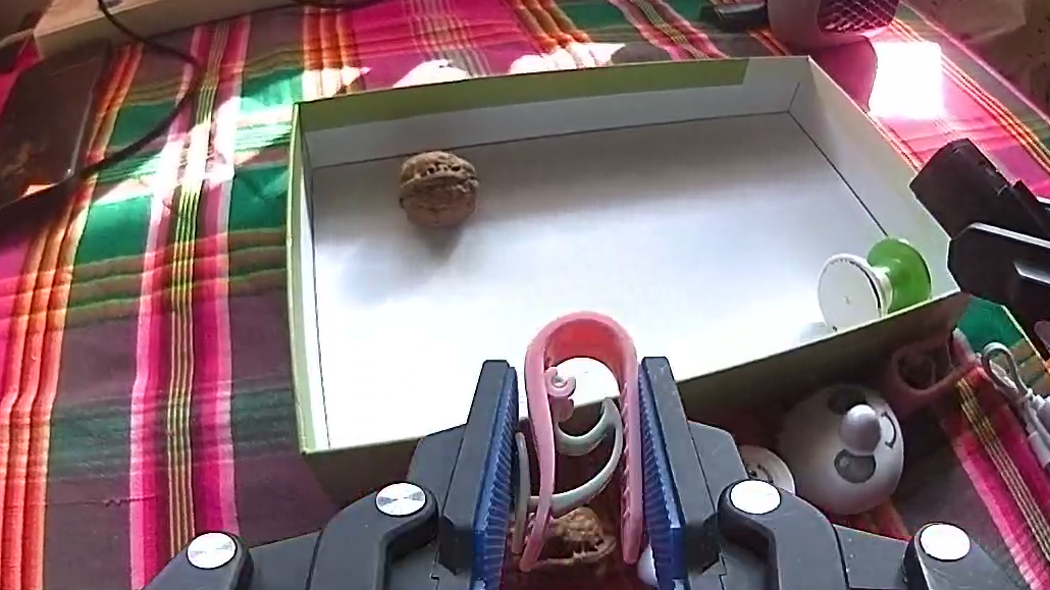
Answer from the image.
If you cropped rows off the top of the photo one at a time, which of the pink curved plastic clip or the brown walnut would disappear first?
The brown walnut
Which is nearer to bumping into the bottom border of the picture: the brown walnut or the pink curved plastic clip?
The pink curved plastic clip
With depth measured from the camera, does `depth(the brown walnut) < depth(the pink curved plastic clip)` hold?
No
